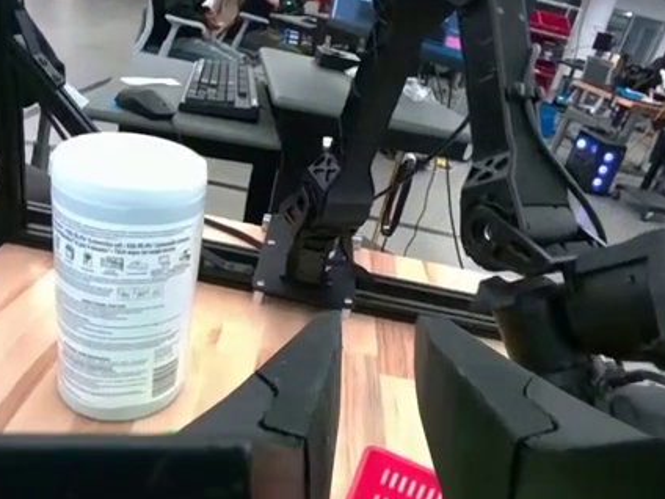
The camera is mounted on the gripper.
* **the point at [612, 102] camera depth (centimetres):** 476
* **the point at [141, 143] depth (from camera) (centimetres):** 39
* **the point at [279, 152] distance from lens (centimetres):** 97
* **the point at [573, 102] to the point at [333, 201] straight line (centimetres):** 538
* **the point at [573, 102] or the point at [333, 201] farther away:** point at [573, 102]
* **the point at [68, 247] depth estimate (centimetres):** 35
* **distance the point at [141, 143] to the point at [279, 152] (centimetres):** 60
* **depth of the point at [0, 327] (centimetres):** 48
